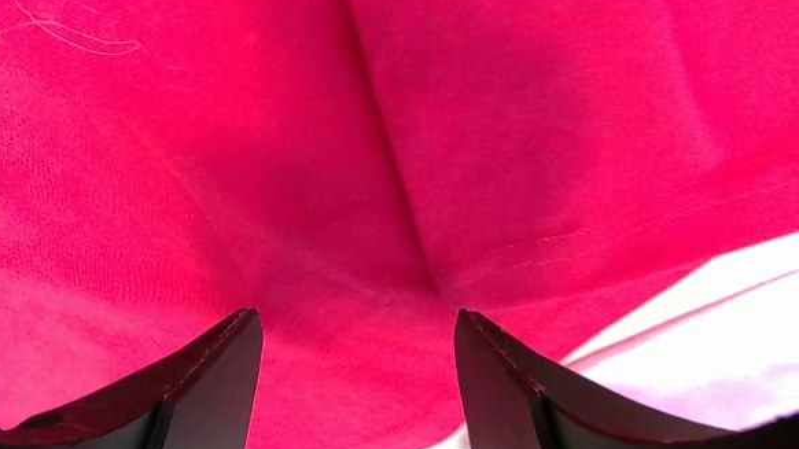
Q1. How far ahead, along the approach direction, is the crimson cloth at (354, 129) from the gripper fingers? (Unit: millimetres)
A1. roughly 23 millimetres

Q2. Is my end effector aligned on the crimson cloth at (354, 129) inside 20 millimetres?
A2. no

